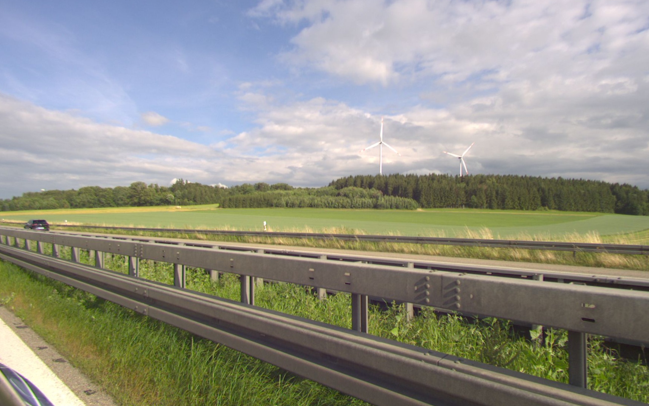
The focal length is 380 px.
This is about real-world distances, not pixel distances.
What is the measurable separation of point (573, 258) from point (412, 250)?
6257 mm

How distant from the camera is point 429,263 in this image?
43.9 ft

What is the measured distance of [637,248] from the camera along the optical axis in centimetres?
1193

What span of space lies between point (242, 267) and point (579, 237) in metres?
11.8

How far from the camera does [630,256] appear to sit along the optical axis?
12150 millimetres

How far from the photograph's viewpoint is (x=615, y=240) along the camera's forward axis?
13.8 meters

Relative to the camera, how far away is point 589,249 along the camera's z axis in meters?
12.7

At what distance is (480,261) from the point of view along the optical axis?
45.8 ft

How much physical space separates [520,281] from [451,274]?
6.42 ft

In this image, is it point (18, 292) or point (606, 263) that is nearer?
point (18, 292)

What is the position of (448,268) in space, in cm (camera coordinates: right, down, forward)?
(399, 204, 1199)

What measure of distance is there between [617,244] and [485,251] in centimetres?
426

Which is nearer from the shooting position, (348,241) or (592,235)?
(592,235)

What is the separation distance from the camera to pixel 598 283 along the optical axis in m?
9.01

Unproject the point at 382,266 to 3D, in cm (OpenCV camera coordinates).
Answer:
(196, 209, 1269)

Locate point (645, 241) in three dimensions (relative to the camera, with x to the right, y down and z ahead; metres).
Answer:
(10.41, 1.21, 11.96)

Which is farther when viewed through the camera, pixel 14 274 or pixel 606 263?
pixel 606 263

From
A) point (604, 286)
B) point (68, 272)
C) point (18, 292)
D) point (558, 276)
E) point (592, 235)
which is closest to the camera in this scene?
point (68, 272)

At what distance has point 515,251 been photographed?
47.0 feet

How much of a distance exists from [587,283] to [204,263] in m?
12.3

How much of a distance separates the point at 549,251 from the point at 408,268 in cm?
593

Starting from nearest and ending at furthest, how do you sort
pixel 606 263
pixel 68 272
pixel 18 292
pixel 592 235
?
pixel 68 272
pixel 18 292
pixel 606 263
pixel 592 235

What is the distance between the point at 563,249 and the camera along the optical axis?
13.2 m
